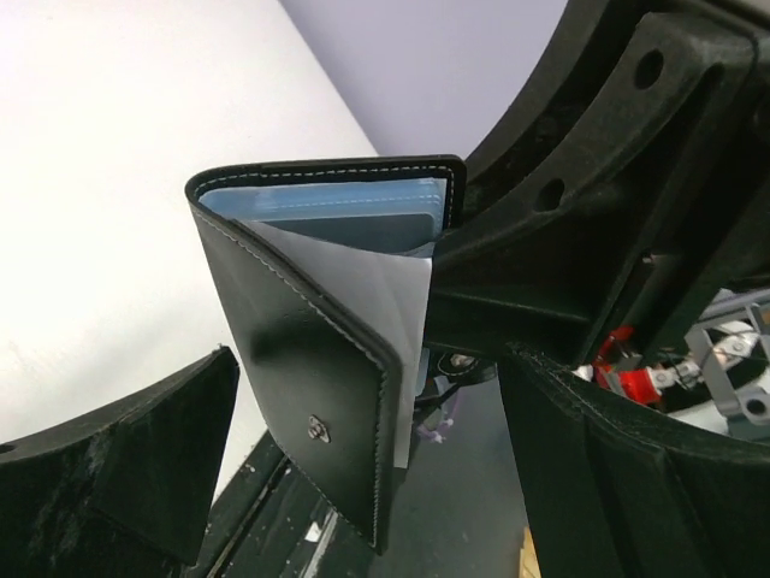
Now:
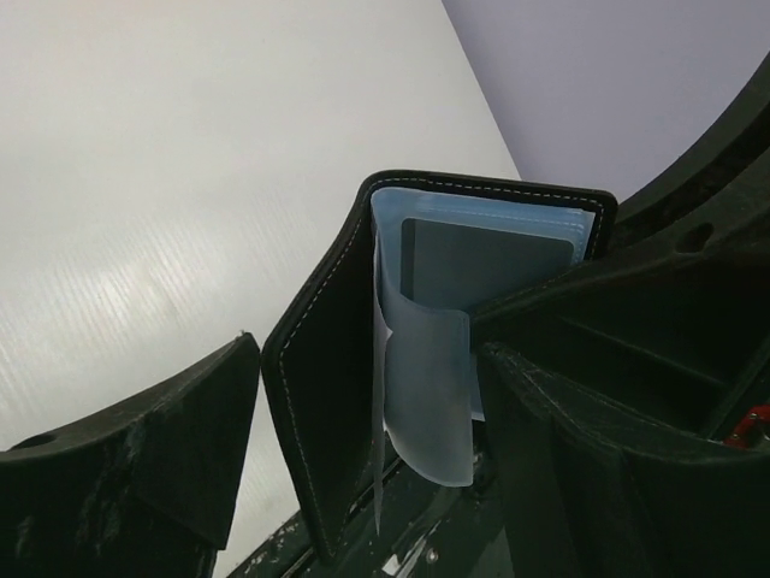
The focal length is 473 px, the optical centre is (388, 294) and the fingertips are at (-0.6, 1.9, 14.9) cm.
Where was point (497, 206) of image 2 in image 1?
[346, 190]
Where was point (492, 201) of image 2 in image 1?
[339, 185]
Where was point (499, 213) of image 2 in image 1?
[351, 198]
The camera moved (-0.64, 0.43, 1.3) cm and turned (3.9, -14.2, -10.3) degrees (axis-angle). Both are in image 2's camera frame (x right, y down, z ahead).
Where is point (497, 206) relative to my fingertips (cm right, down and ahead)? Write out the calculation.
In image 1: (346, 190)
Lens distortion: small
Corrected for the turn = (346, 190) rotated by (-3.9, 14.2, 10.3) degrees = (480, 227)
Disparity in y = 227 − 206 = 21 px
Pixels from centre = 227 − 294 = -67 px
Depth = (focal length × move down − pixels from centre × move ahead) ÷ disparity = (473 × 0.43 − (-67) × 1.3) ÷ 21 = (203.39 − (-87.1)) ÷ 21 = 290.49 ÷ 21 = 13.8 cm
Right of the camera = (x − centre x) × depth ÷ focal length = (497 − 388) × 13.8 ÷ 473 = 3.2 cm
Down from the camera = (y − centre y) × depth ÷ focal length = (206 − 294) × 13.8 ÷ 473 = -2.6 cm
Offset = (right, down, depth) − fingertips = (3.2, -2.6, 13.8) − (-0.6, 1.9, 14.9) = (3.8, -4.5, -1.1) cm
Is that point where the fingertips would close? no
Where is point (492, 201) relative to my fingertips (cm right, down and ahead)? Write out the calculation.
In image 1: (339, 185)
Lens distortion: small
Corrected for the turn = (339, 185) rotated by (-3.9, 14.2, 10.3) degrees = (474, 221)
Disparity in y = 221 − 201 = 20 px
Pixels from centre = 221 − 294 = -73 px
Depth = (focal length × move down − pixels from centre × move ahead) ÷ disparity = (473 × 0.43 − (-73) × 1.3) ÷ 20 = (203.39 − (-94.9)) ÷ 20 = 298.29 ÷ 20 = 14.9 cm
Right of the camera = (x − centre x) × depth ÷ focal length = (492 − 388) × 14.9 ÷ 473 = 3.3 cm
Down from the camera = (y − centre y) × depth ÷ focal length = (201 − 294) × 14.9 ÷ 473 = -2.9 cm
Offset = (right, down, depth) − fingertips = (3.3, -2.9, 14.9) − (-0.6, 1.9, 14.9) = (3.9, -4.8, 0.0) cm
Is that point where the fingertips would close? no
